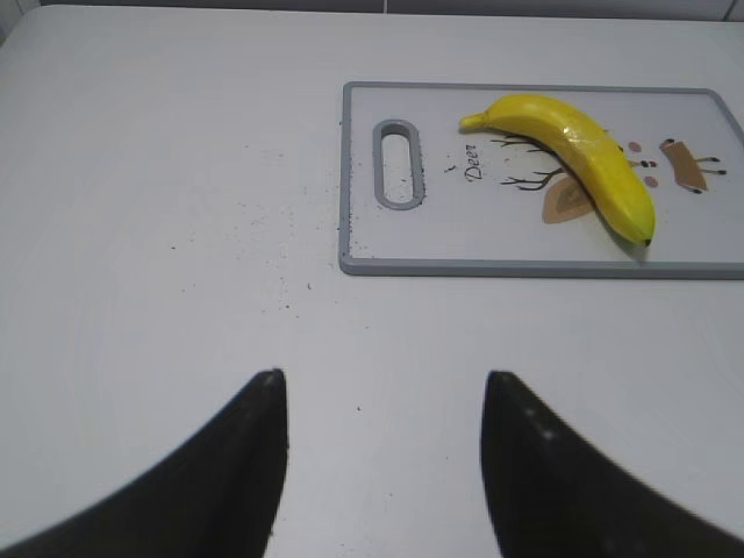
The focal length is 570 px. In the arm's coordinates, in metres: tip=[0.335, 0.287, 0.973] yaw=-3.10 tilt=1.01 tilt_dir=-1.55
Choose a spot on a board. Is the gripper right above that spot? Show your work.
Board: at (359, 234)
Going straight down, the gripper lands: below the image
Offset right in the image ≈ -0.009 m
Offset up in the image ≈ 0.231 m
Image right, in the arm's axes = (cos(yaw), sin(yaw)) = (cos(-3.10), sin(-3.10)) = (-0.999, -0.042)
Image up, in the arm's axes = (-sin(yaw), cos(yaw)) = (0.042, -0.999)
Move = offset right × image right + offset up × image up = -0.009 × (-0.999, -0.042) + 0.231 × (0.042, -0.999) = (0.019, -0.230) m
Target = tip + move = (0.335, 0.287) + (0.019, -0.230) = (0.354, 0.057) m
Distance to move = √(0.019² + (-0.230)²) = 0.231 m
Lined up (within 0.02 m)? 0.231 ≥ 0.02, so no
